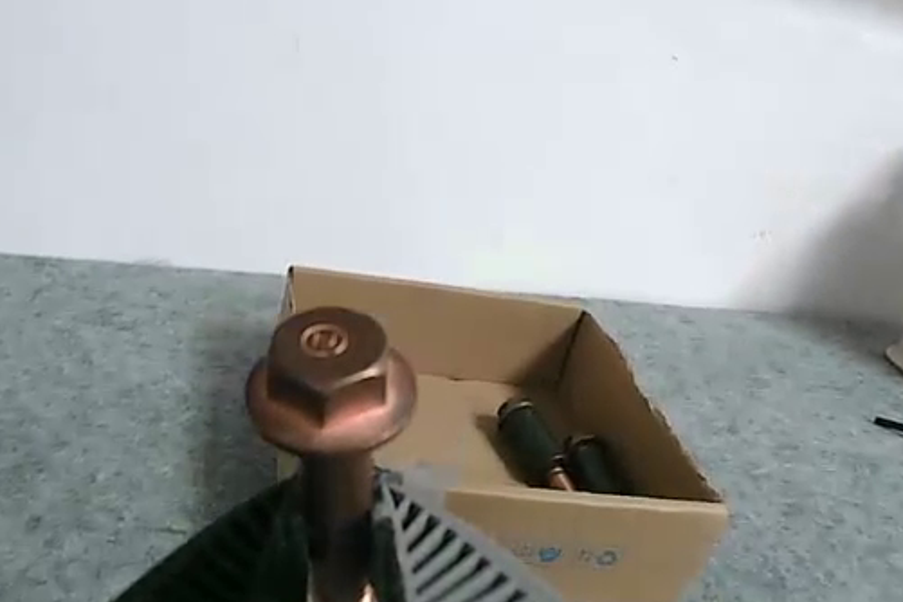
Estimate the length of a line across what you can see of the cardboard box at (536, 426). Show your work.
Physical span ≈ 19.8 cm
Edge pixels: (323, 270), (708, 552)
Span in pixels = √((708 - 323)² + (552 - 270)²) = 477 px
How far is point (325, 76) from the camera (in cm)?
42.4
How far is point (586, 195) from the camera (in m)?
0.501
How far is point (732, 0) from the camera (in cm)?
45.1
